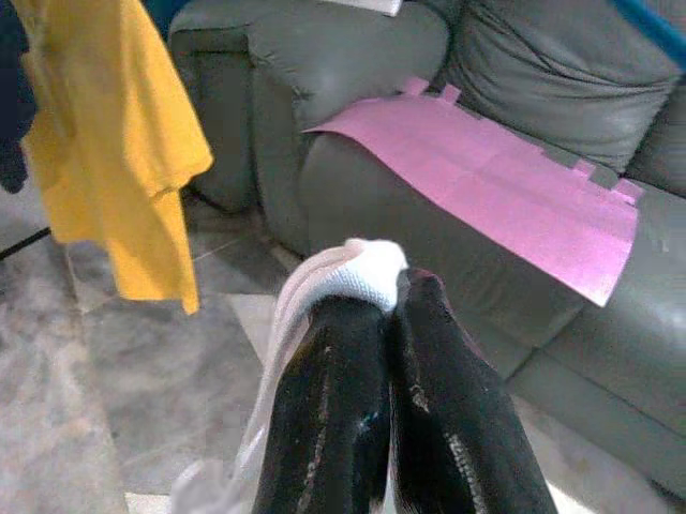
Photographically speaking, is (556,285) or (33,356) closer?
(556,285)

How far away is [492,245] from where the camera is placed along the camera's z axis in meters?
0.646

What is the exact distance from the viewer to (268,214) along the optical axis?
1.018 meters

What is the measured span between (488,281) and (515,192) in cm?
17.0

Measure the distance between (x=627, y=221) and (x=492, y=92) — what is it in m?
0.423

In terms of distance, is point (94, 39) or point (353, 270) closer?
point (353, 270)

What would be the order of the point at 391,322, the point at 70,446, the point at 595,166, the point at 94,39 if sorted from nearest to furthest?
the point at 391,322 < the point at 94,39 < the point at 70,446 < the point at 595,166

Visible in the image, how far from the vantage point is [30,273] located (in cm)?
95.2

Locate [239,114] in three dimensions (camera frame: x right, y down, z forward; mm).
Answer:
(-216, -293, 886)

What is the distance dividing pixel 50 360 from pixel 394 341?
952 mm

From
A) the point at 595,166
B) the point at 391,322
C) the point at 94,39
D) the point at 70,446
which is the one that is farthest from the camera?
the point at 595,166

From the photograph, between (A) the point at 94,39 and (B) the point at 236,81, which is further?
(B) the point at 236,81

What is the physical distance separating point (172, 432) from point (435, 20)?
106.3 cm

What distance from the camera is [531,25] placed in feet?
3.110

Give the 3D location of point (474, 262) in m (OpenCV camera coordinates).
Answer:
(0.201, 0.008, 0.684)

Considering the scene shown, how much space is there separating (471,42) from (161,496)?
43.65 inches

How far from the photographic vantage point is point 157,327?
901 millimetres

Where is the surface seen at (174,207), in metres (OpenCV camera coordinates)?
(-0.258, -0.077, 0.656)

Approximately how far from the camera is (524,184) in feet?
2.538

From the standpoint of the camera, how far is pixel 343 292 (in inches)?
3.00

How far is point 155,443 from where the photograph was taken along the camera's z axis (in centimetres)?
74.1

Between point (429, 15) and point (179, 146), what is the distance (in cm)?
77.7

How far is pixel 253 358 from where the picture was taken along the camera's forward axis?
882 mm
